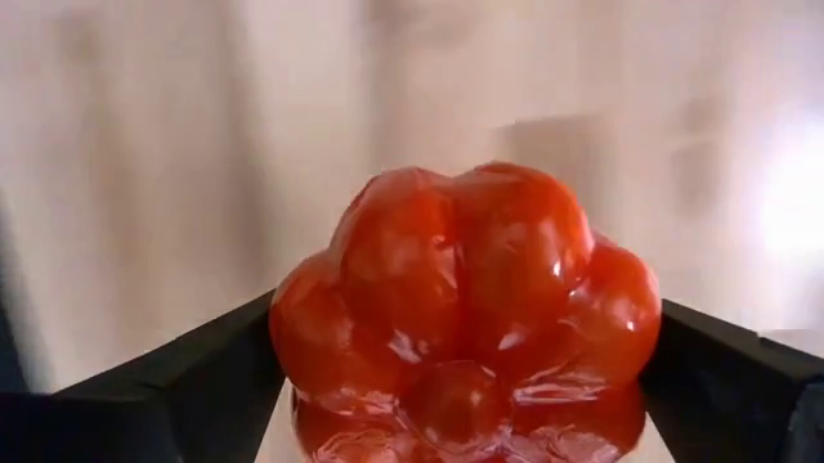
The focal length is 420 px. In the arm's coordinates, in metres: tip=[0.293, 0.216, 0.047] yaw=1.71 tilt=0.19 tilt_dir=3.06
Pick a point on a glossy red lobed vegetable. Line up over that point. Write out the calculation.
Glossy red lobed vegetable: pixel (465, 296)
Where the gripper would land: (459, 305)
Gap right in the image ≈ -0.004 m
Gap up in the image ≈ 0.015 m
Image right, in the arm's axes = (cos(yaw), sin(yaw)) = (cos(1.71), sin(1.71)) = (-0.139, 0.990)
Image up, in the arm's axes = (-sin(yaw), cos(yaw)) = (-0.990, -0.139)
Move = gap right · image right + gap up · image up = -0.004 · (-0.139, 0.990) + 0.015 · (-0.990, -0.139) = (-0.014, -0.006) m
New position = tip + move = (0.293, 0.216) + (-0.014, -0.006) = (0.279, 0.210) m
Length of the move = √((-0.014)² + (-0.006)²) = 0.015 m
Lined up already (within 0.02 m)? 0.015 < 0.02, so yes
